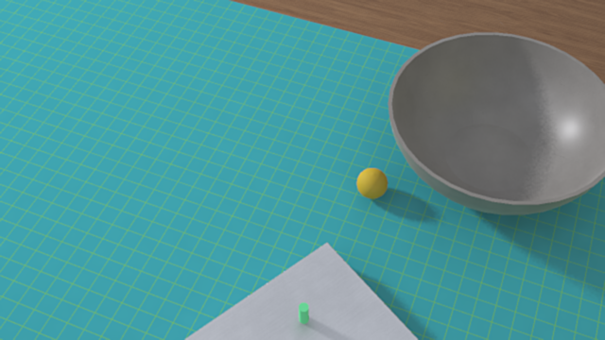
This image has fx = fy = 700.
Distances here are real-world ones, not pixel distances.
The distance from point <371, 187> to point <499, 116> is 14.9 cm.
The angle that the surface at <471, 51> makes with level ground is 69°.
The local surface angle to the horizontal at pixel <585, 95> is 67°.
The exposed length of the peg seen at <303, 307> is 1.9 cm.
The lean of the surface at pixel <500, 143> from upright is 90°.
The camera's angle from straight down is 37°.
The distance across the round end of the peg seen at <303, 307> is 0.7 cm.
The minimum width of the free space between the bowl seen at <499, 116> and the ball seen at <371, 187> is 2.2 cm.
